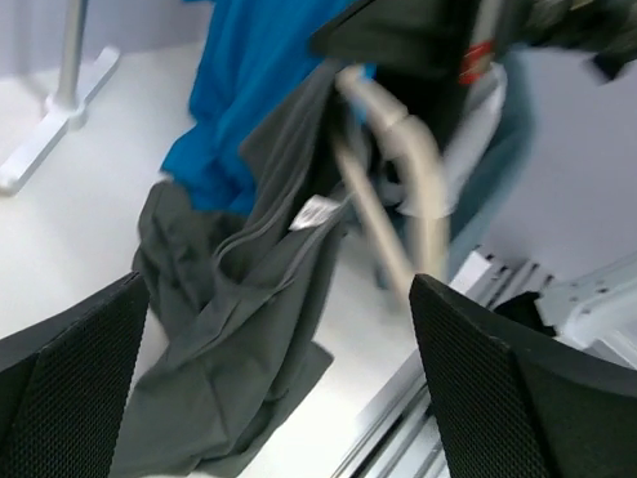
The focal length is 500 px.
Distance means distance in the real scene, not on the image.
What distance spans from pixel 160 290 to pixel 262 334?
0.188 metres

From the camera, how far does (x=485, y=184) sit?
1.919ft

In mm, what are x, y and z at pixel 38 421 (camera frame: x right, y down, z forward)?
(-47, 31, 81)

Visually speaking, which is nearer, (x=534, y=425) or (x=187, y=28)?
(x=534, y=425)

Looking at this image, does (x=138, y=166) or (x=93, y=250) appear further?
(x=138, y=166)

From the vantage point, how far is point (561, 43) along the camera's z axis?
292mm

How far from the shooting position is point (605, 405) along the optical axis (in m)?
0.063

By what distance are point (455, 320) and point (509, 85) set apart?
499mm

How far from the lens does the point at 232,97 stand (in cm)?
77.2

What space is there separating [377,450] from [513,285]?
410 mm

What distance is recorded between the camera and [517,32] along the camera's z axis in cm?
28.1

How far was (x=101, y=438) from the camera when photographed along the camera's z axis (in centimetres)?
11.0

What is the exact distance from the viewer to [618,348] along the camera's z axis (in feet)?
2.706

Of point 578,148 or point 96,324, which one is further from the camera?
point 578,148

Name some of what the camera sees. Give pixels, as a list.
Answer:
- t-shirt (232, 334)

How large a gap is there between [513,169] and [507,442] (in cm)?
51.5

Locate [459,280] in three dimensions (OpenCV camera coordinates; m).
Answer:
(0.219, 0.064, 0.804)

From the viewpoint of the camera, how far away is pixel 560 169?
2.648ft
